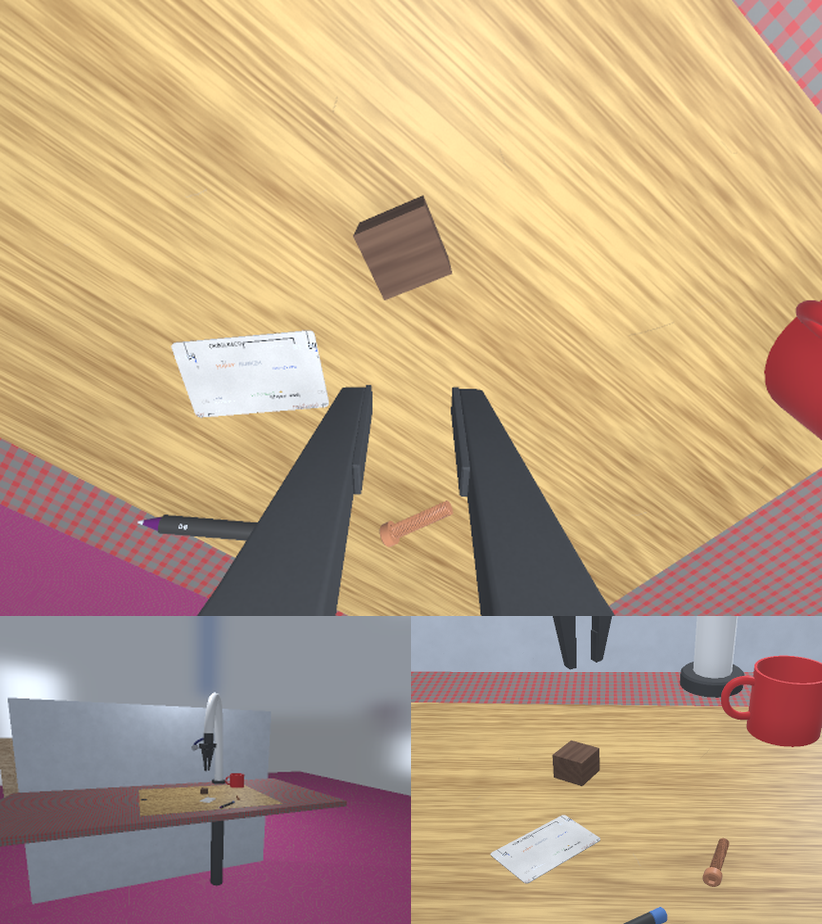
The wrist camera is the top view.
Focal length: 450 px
### Judging from the image, how far is the card located at (251, 374) from the marker located at (201, 527)?
Options: 21.8 cm | 7.6 cm | 12.9 cm
12.9 cm

### Judging from the image, how far is the bolt located at (413, 522) from the spot at pixel (116, 474)?
Options: 14.4 cm | 20.6 cm
20.6 cm

### Judging from the image, how far is the block located at (402, 248) from the spot at pixel (61, 508)?
Options: 31.9 cm | 15.2 cm | 7.2 cm | 67.0 cm
31.9 cm

### Judging from the image, how far is the spot at pixel (798, 226) from the spot at pixel (241, 8)?
Options: 29.5 cm | 45.4 cm
29.5 cm

